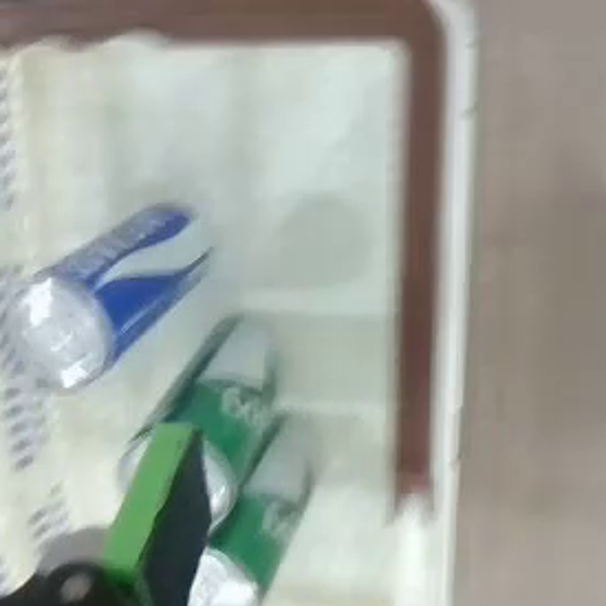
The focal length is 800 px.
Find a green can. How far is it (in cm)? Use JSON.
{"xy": [245, 552], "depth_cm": 34.4}
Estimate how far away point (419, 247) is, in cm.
20.6
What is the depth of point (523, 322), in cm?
42.3
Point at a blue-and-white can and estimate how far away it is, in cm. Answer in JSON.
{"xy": [84, 309], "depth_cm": 30.7}
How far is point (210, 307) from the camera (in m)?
0.442
